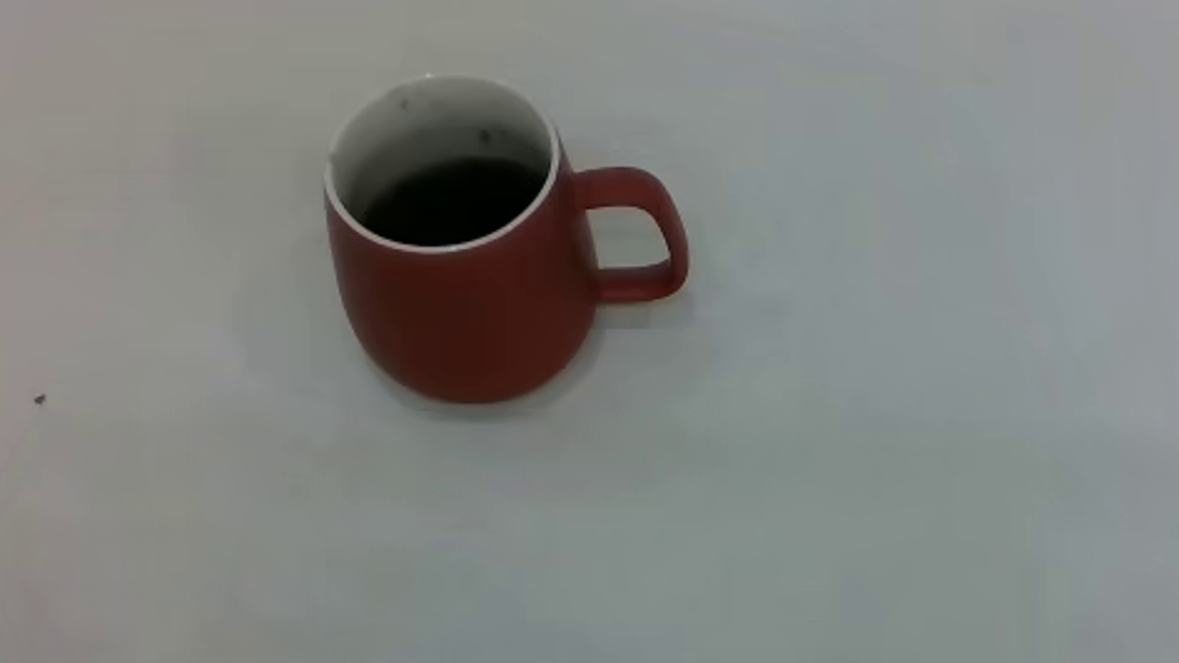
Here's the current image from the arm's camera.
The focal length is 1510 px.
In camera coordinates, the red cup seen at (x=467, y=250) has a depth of 48 cm.
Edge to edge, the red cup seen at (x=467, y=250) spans 10 cm.
